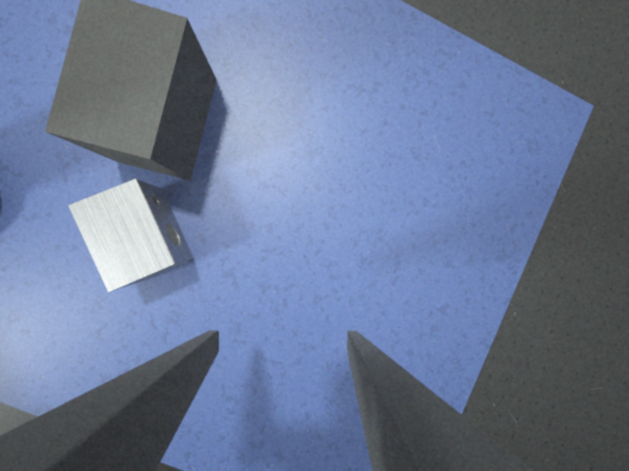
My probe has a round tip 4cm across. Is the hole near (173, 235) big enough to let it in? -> No.
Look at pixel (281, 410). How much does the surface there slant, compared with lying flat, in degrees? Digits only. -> 0
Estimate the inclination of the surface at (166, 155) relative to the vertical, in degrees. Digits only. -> 0
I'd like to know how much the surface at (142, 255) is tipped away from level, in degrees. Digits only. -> 0
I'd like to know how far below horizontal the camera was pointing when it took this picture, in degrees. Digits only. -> 85
